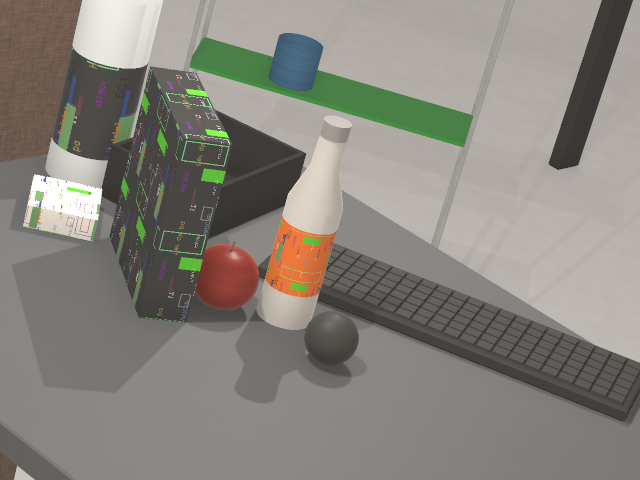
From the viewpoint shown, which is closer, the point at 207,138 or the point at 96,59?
the point at 207,138

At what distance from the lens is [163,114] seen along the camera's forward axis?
2.25 meters

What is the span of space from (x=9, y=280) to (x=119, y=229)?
16.2cm

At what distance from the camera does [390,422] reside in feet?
7.18

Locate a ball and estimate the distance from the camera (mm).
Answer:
(331, 338), 2230 mm

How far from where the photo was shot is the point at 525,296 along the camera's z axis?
4809mm

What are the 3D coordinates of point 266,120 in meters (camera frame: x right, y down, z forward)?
(-0.131, -0.293, 5.357)

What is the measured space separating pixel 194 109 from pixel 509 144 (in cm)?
345.4

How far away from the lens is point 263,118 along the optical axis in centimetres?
536.4

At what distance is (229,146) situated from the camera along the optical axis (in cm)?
218.6

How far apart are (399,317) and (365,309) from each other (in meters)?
0.04

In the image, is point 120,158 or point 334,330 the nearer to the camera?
point 334,330

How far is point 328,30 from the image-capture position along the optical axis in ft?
19.96

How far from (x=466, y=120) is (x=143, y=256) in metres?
1.79

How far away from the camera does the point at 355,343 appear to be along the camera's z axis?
224.6cm

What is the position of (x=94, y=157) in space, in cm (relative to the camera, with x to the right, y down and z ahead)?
(-25.7, -9.4, 248.3)

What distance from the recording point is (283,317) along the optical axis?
7.574 ft
